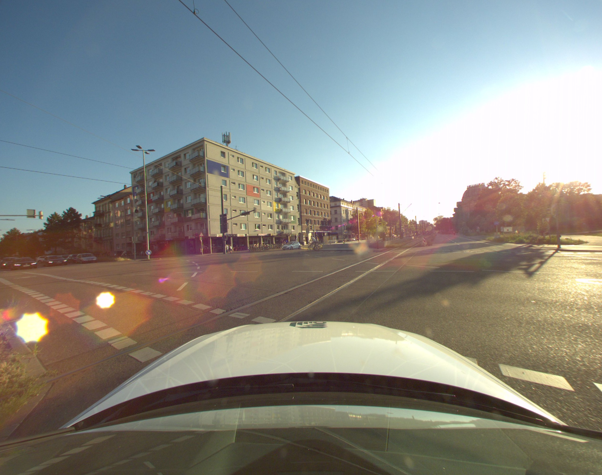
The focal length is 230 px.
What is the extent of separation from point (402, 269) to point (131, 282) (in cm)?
1120

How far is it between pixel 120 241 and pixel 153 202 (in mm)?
20860

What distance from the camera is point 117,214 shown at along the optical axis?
61.6 meters

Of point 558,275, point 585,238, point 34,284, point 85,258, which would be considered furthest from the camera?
point 85,258

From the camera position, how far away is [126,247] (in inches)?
2305

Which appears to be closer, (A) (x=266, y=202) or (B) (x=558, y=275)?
(B) (x=558, y=275)

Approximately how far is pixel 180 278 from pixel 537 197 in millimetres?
39210

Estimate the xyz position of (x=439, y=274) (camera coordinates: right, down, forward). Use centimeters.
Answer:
(471, 135, 791)

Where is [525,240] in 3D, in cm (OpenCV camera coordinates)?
(2609, 55, 2673)

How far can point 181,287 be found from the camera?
7.69 m

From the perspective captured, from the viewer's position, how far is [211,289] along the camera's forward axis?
722 cm

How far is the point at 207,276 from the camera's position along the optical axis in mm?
9992

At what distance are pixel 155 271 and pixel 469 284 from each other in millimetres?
15393

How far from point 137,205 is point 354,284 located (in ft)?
206

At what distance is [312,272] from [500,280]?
6.39 metres

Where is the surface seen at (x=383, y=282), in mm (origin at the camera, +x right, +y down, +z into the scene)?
(2478, 1446, 7166)

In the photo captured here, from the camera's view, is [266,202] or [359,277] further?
[266,202]

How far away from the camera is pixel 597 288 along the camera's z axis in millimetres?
5380

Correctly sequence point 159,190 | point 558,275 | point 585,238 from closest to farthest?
point 558,275, point 585,238, point 159,190

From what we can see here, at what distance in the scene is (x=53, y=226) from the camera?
7785 centimetres

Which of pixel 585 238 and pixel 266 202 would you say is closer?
pixel 585 238

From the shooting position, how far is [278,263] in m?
14.4

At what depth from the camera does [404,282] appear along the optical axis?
6.90 meters
